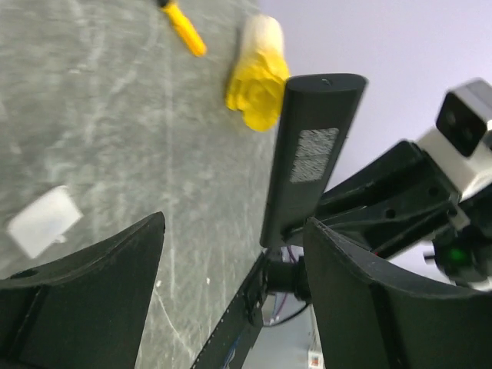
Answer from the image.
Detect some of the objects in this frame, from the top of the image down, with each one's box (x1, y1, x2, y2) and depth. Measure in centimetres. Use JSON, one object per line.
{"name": "yellow screwdriver", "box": [158, 0, 207, 57], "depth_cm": 37.9}
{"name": "white block", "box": [7, 186, 82, 258], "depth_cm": 22.1}

